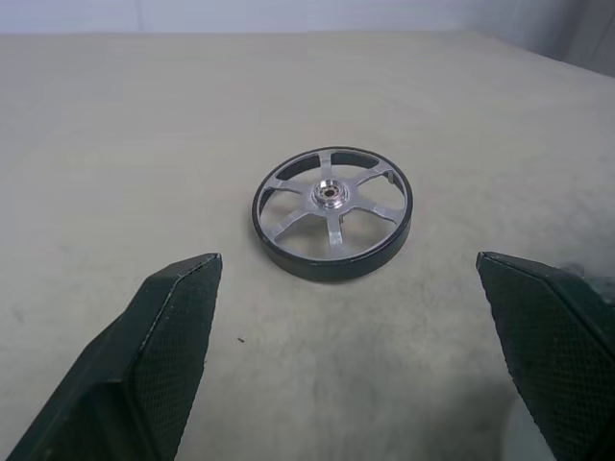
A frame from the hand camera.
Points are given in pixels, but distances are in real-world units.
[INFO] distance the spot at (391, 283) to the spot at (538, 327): 9.2 centimeters
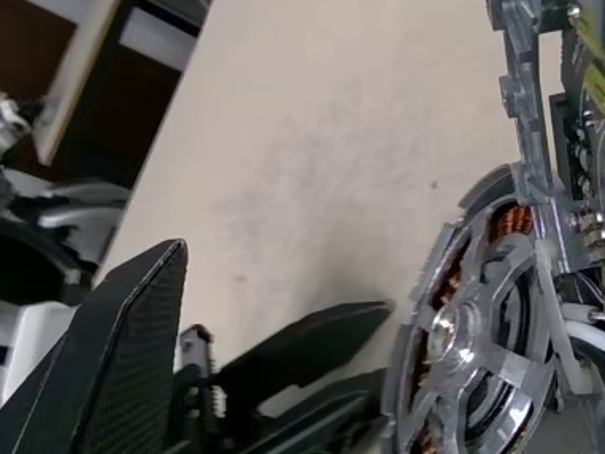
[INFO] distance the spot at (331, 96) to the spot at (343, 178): 6.1 centimeters
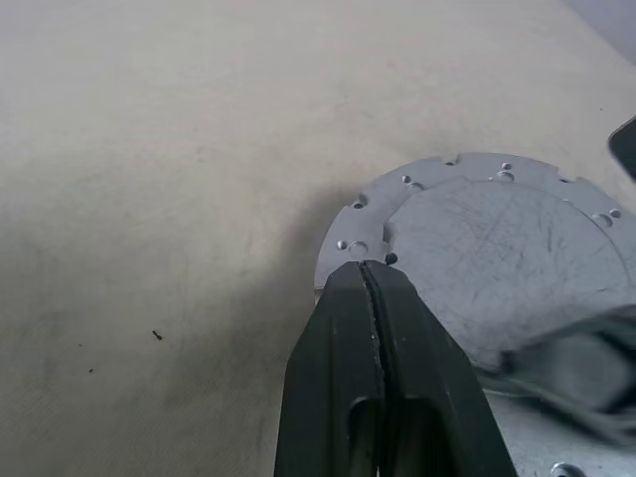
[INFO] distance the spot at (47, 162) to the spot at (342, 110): 12.4 centimeters
